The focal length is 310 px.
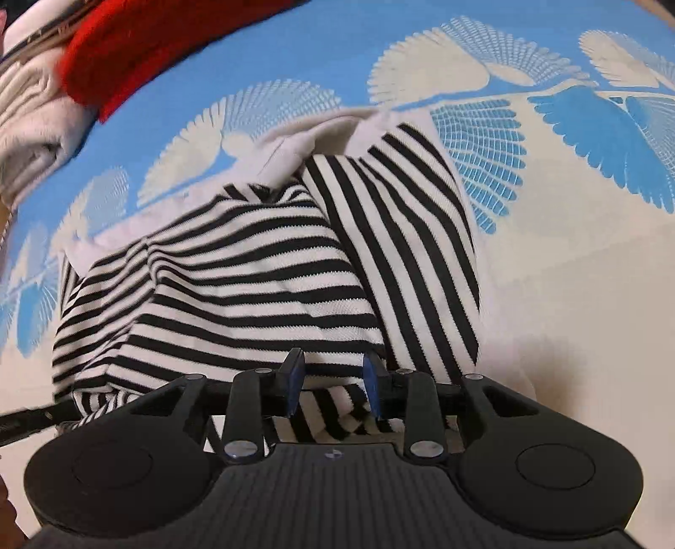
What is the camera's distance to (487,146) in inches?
8.44

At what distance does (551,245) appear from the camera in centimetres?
17.5

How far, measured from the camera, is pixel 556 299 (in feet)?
0.54

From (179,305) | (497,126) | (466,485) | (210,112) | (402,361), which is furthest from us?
(210,112)

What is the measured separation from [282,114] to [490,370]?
0.31 meters

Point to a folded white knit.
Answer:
[30, 126]

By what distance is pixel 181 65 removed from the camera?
1.578 ft

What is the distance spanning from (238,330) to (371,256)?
0.09m

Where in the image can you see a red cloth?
(139, 46)

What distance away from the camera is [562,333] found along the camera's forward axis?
0.15m

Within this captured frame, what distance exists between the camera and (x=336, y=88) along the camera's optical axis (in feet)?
0.96

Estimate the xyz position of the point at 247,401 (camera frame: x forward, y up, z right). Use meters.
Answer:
(0.078, -0.031, -0.023)

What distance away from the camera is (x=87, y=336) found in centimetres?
23.2

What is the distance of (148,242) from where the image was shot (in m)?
0.24

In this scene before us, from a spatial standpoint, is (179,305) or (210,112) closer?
(179,305)

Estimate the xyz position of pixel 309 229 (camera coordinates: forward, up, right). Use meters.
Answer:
(0.184, 0.032, -0.015)

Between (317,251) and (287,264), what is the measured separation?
0.02 meters

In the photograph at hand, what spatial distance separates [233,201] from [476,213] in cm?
16.9

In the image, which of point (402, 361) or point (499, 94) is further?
point (499, 94)
